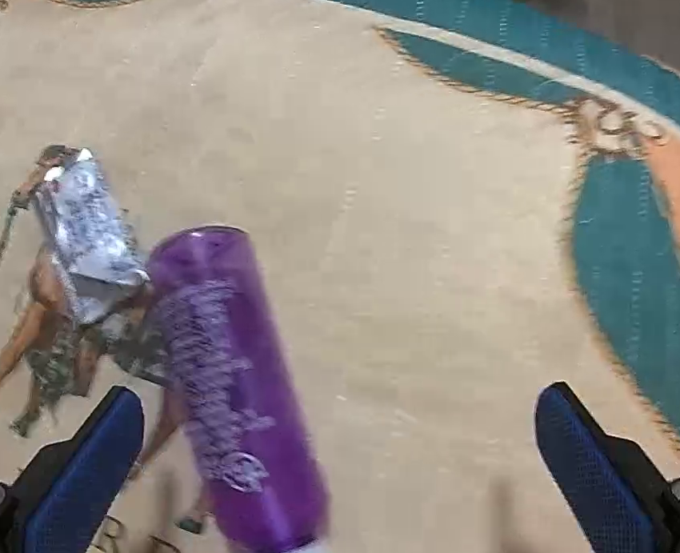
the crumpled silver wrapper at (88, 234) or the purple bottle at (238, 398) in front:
The purple bottle
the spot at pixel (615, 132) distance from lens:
18.2 cm
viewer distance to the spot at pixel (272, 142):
17.5 cm
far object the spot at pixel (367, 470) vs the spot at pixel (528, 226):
The spot at pixel (528, 226)
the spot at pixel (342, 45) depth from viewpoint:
18.7 cm
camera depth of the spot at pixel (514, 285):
16.1 cm
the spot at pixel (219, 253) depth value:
13.0 cm
